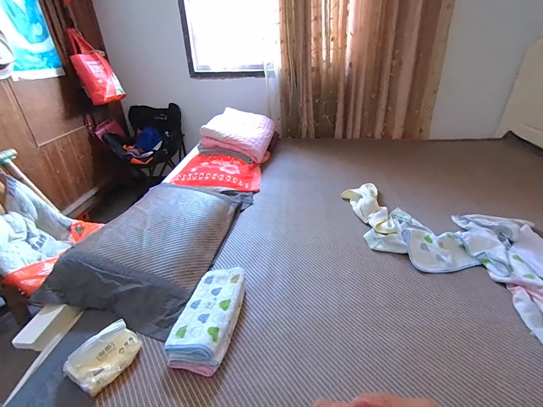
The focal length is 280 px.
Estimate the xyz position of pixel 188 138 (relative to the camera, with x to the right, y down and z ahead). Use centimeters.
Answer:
(-65.2, -51.1, 217.6)

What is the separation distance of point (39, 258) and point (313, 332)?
118.3cm

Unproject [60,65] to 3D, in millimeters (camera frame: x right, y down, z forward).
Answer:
(-1242, -811, 1636)

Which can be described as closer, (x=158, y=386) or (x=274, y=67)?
(x=158, y=386)

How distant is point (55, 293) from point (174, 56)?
183.6 cm

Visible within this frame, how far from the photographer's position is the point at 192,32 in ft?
6.268

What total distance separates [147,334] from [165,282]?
128 millimetres

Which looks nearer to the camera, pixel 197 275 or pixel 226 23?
pixel 197 275

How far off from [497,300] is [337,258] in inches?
17.46

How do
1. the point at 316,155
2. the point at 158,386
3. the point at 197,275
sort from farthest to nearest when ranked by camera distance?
the point at 316,155 → the point at 197,275 → the point at 158,386

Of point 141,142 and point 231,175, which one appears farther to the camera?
point 141,142

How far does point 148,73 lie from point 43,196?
1.233m

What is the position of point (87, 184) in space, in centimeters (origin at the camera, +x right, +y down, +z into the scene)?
(-120.2, -12.1, 181.4)

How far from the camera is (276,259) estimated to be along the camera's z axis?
0.929m

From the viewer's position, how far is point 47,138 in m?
1.522

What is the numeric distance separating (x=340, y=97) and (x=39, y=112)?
1.739 m

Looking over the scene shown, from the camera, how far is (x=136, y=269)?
75.3 cm

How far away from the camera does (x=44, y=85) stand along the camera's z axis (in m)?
1.498

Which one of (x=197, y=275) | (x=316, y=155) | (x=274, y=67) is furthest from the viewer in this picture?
(x=274, y=67)

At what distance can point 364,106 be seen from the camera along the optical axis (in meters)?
1.889

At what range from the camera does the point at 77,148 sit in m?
1.740

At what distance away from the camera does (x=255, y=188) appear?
4.368 ft

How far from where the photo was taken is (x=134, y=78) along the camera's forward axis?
2086 mm
